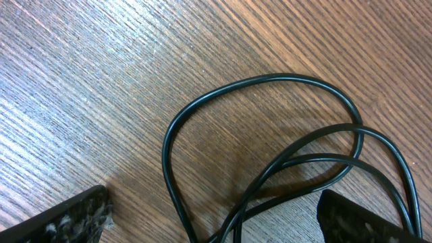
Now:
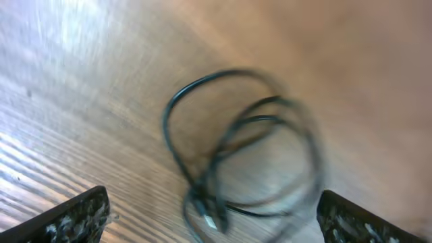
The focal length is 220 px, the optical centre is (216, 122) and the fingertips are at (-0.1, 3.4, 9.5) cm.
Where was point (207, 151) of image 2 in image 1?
[229, 195]
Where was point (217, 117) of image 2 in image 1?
[252, 146]
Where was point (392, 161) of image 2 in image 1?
out of view
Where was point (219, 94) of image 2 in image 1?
[257, 111]
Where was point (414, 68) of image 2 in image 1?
out of view
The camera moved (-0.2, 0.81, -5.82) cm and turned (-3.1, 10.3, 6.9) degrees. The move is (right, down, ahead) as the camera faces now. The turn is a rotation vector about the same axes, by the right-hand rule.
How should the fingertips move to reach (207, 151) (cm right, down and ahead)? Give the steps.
Same point in image 1: (229, 195)
Lens distortion: small
Corrected for the turn = (229, 195) rotated by (3.1, -10.3, -6.9) degrees = (197, 182)
Shift in y = 182 - 151 = 31 px
Pixels from centre = 182 - 122 = 60 px
Depth = (focal length * move down - pixels from centre * move ahead) / shift = (220 * 0.81 - 60 * (-5.82)) / 31 = (178.2 - (-349.2)) / 31 = 527.4 / 31 = 17.0 cm
Right of the camera = (x - centre x) * depth / focal length = (207 - 216) * 17.0 / 220 = -0.7 cm
Down from the camera = (y - centre y) * depth / focal length = (151 - 122) * 17.0 / 220 = 2.2 cm
Offset = (right, down, depth) - fingertips = (-0.7, 2.2, 17.0) - (-0.1, 3.4, 9.5) = (-0.6, -1.2, 7.5) cm
Between the fingers? no
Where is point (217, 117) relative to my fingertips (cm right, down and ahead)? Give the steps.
Same point in image 1: (252, 146)
Lens distortion: small
Corrected for the turn = (252, 146) rotated by (3.1, -10.3, -6.9) degrees = (214, 132)
Shift in y = 132 - 117 = 15 px
Pixels from centre = 132 - 122 = 10 px
Depth = (focal length * move down - pixels from centre * move ahead) / shift = (220 * 0.81 - 10 * (-5.82)) / 15 = (178.2 - (-58.2)) / 15 = 236.4 / 15 = 15.8 cm
Right of the camera = (x - centre x) * depth / focal length = (217 - 216) * 15.8 / 220 = 0.1 cm
Down from the camera = (y - centre y) * depth / focal length = (117 - 122) * 15.8 / 220 = -0.4 cm
Offset = (right, down, depth) - fingertips = (0.1, -0.4, 15.8) - (-0.1, 3.4, 9.5) = (0.2, -3.8, 6.3) cm
Between the fingers? no
